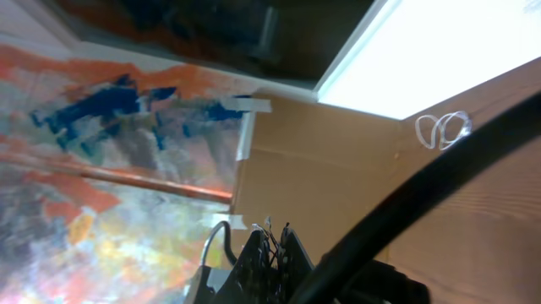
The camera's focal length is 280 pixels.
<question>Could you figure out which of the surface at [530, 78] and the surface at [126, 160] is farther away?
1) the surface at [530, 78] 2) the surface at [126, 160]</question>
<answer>2</answer>
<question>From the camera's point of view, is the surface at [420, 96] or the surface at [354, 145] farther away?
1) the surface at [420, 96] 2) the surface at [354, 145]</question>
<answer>2</answer>
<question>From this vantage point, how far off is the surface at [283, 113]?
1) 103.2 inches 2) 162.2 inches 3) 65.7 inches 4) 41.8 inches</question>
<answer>4</answer>
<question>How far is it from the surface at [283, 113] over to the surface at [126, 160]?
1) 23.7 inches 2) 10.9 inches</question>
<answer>1</answer>
